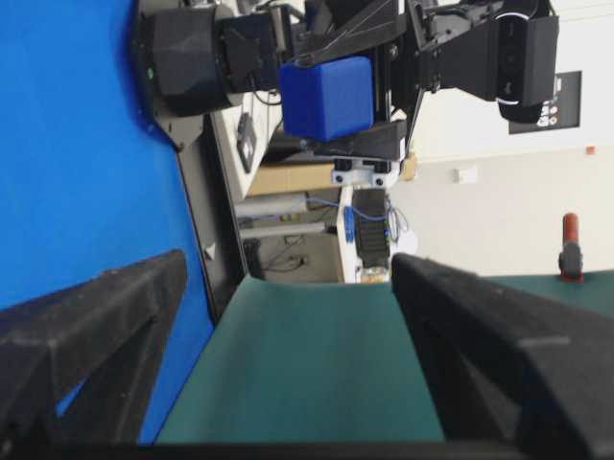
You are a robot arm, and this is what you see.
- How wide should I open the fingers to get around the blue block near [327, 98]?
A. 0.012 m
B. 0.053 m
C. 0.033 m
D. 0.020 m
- B
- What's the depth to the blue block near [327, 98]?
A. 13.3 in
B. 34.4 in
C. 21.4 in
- A
